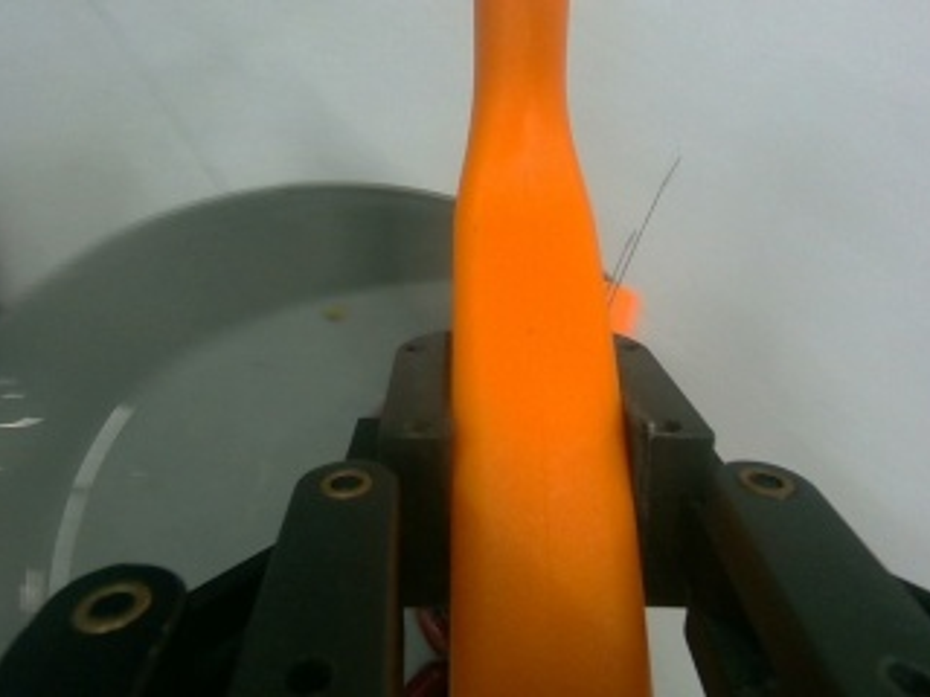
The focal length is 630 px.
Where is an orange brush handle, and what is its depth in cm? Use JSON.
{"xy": [550, 617], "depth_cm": 7.2}
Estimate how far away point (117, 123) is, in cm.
24.4
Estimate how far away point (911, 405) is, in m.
0.151
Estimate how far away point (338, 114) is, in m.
0.233
